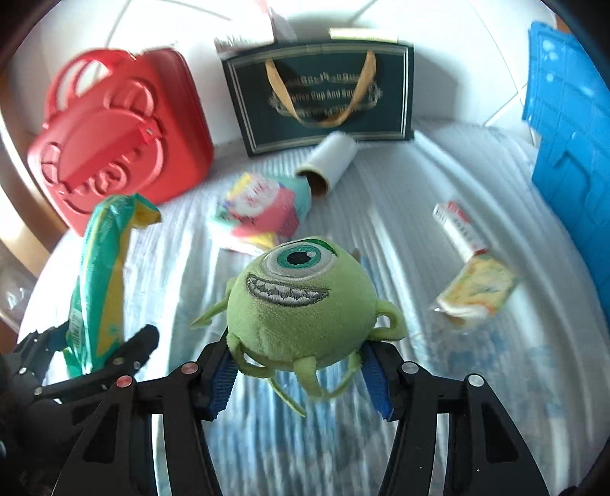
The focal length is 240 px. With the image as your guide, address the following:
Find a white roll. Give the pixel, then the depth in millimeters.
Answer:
(328, 164), 249 millimeters

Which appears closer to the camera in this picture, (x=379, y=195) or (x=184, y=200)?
(x=379, y=195)

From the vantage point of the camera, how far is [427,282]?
0.18 m

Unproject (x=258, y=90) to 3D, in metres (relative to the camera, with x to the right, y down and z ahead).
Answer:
(-0.060, -0.241, 0.268)

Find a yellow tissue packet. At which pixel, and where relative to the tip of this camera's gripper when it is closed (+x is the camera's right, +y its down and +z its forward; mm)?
(476, 293), offset (139, -10, 17)

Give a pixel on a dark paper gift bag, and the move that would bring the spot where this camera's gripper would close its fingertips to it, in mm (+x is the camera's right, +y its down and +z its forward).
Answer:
(324, 95), offset (33, -274, 149)

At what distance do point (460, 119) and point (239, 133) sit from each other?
0.53 metres

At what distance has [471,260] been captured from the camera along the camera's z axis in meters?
0.18

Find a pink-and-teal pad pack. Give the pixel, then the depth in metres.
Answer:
(263, 210), 0.202 metres

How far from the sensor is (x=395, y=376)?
71 mm

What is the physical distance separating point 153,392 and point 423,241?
239mm

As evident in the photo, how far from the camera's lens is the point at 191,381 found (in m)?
0.07

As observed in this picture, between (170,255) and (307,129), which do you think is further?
(307,129)

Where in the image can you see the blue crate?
(572, 152)

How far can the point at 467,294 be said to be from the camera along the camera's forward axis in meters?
0.15

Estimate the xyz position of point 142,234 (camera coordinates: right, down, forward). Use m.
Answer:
(-0.233, -0.039, 0.288)

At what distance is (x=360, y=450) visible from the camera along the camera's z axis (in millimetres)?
116

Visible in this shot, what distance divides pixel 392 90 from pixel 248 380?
403mm

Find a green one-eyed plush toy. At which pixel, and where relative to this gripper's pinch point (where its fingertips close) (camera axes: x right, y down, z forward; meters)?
(301, 301), offset (-0.001, -0.022, -0.046)

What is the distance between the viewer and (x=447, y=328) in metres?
0.16

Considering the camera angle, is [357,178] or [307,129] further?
[307,129]

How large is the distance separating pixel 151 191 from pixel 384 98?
14.72 inches

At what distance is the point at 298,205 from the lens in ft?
0.72
